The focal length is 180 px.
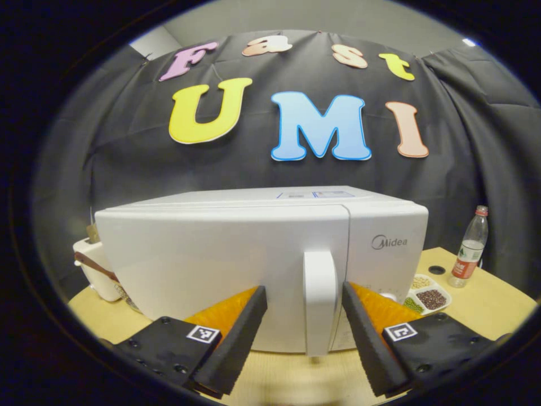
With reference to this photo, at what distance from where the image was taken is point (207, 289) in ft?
0.484

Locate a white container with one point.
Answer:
[104,287]

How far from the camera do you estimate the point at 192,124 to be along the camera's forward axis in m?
0.576

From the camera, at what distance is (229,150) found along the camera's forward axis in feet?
1.921

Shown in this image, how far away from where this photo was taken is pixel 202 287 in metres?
0.148

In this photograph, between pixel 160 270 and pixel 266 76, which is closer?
pixel 160 270

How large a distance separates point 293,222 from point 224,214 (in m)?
0.056

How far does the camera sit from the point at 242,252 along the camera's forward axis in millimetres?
138

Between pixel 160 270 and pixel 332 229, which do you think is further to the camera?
pixel 160 270

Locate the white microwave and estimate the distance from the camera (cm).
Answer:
[212,259], 14.3 cm

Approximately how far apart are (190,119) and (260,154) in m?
0.335

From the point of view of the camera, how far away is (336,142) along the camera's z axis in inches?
22.34

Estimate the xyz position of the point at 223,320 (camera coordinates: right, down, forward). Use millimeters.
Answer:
(-33, 79, 85)

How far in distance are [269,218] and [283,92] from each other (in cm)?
66.0

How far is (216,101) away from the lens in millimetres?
585

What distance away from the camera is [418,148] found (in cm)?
51.9

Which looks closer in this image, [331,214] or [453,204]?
[331,214]

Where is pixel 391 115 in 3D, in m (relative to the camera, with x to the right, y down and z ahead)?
(0.480, -0.425, 0.536)

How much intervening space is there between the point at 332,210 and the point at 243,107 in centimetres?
62.6
